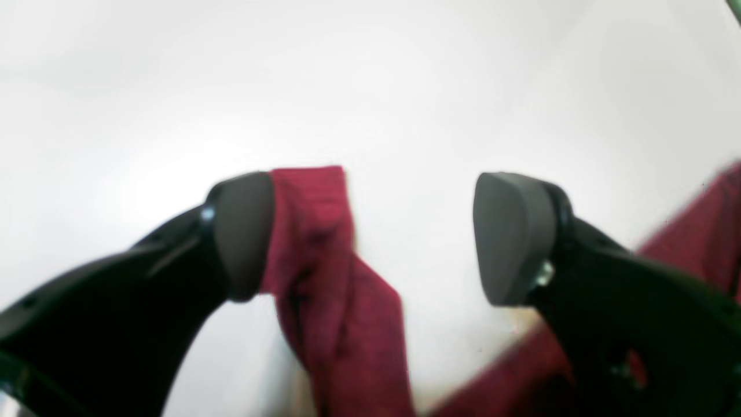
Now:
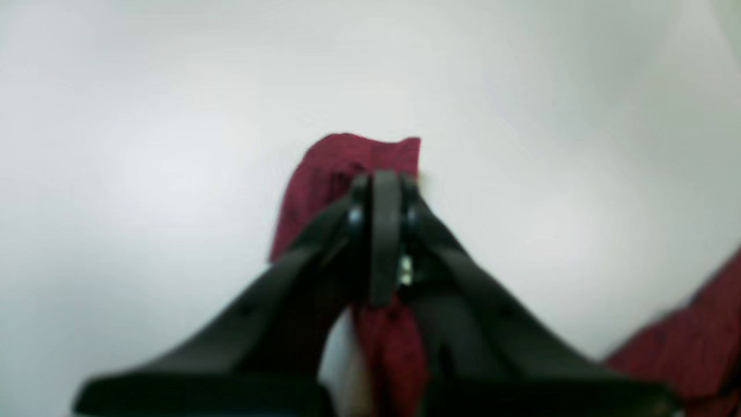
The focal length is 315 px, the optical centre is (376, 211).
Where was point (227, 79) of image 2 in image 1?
[166, 117]
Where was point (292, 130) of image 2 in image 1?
[227, 153]
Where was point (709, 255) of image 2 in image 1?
[647, 213]
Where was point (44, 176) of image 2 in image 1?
[21, 221]
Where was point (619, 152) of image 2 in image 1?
[543, 129]
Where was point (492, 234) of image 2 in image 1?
[423, 220]
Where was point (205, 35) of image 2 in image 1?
[143, 83]
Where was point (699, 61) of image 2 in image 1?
[620, 31]
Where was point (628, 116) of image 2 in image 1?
[549, 94]
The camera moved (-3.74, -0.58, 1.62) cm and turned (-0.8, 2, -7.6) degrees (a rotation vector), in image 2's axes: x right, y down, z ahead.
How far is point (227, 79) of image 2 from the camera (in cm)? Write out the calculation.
In image 1: (166, 117)
Lens distortion: small
With the camera's turn undone = (166, 117) rotated by (0.8, -2, 7.6) degrees = (164, 81)
Disparity in x = 164 - 227 = -63 px
Pixels from centre = 164 - 376 = -212 px
Depth = (focal length * move right - pixels from centre * move ahead) / disparity = (315 * (-3.74) - (-212) * 1.62) / (-63) = (-1178.1 - (-343.44)) / (-63) = -834.66 / (-63) = 13.2 cm
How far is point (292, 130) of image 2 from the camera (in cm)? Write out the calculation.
In image 1: (227, 153)
Lens distortion: small
With the camera's turn undone = (227, 153) rotated by (0.8, -2, 7.6) degrees = (222, 127)
Disparity in x = 222 - 292 = -70 px
Pixels from centre = 222 - 376 = -154 px
Depth = (focal length * move right - pixels from centre * move ahead) / disparity = (315 * (-3.74) - (-154) * 1.62) / (-70) = (-1178.1 - (-249.48)) / (-70) = -928.62 / (-70) = 13.3 cm
